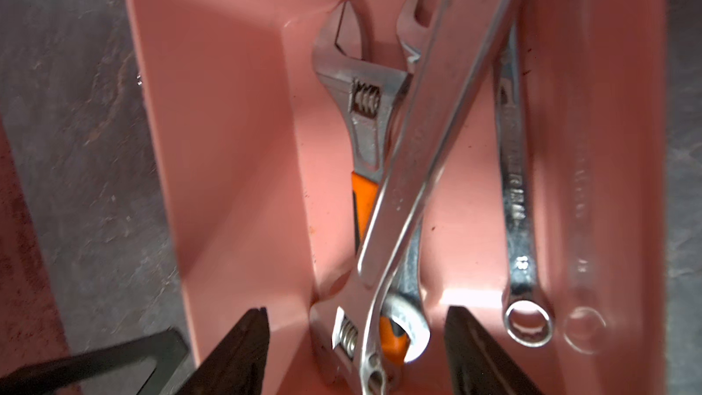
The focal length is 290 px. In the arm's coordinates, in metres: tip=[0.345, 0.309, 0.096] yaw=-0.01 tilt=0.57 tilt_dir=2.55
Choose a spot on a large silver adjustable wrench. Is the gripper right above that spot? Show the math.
Large silver adjustable wrench: pixel (437, 106)
Where the gripper would land: (398, 267)
Offset right in the picture: about 0.016 m
Offset up in the picture: about 0.066 m
Picture right, in the arm's axes = (cos(yaw), sin(yaw)) = (cos(-0.01), sin(-0.01)) = (1.000, -0.010)
Picture up, in the arm's axes = (-sin(yaw), cos(yaw)) = (0.010, 1.000)
Move = offset right * picture right + offset up * picture up = 0.016 * (1.000, -0.010) + 0.066 * (0.010, 1.000) = (0.017, 0.066) m
Goal = tip + move = (0.345, 0.309) + (0.017, 0.066) = (0.362, 0.375) m
Length of the move = sqrt(0.017^2 + 0.066^2) = 0.068 m
Lined up (within 0.02 m)? 0.068 >= 0.02, so no
